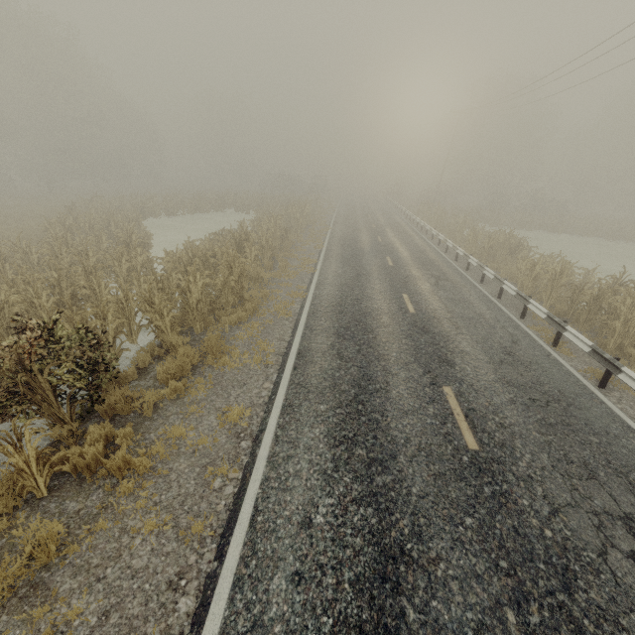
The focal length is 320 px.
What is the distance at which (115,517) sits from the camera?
449 centimetres

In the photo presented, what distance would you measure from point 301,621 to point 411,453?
2835 millimetres

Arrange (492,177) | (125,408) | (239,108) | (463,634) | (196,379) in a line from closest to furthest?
(463,634), (125,408), (196,379), (492,177), (239,108)

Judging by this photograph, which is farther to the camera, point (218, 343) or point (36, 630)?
point (218, 343)

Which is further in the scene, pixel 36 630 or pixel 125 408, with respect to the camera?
pixel 125 408

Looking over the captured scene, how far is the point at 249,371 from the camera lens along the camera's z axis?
7793mm

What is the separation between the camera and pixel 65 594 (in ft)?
12.1

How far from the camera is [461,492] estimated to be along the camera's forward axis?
15.7ft

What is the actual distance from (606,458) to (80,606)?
8.03m

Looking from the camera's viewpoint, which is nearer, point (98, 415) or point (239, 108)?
point (98, 415)

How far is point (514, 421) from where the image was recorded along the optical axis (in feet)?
20.5

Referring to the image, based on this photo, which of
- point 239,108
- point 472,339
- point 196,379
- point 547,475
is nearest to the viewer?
point 547,475

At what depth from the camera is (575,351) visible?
31.1ft

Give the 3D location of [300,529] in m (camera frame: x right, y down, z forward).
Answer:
(-0.23, 2.84, 4.26)

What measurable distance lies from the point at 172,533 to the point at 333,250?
1630 centimetres

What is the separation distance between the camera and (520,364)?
27.0 feet

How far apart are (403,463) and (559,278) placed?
35.4 feet

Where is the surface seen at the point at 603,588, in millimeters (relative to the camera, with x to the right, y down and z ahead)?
(3372, 3197, 3740)

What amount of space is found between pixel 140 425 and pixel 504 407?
7.30m

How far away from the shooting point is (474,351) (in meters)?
8.64

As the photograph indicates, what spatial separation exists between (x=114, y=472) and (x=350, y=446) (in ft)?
12.3

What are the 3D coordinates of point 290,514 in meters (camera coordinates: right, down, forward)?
(-0.38, 2.76, 4.45)

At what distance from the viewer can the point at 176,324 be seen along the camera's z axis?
8.86m
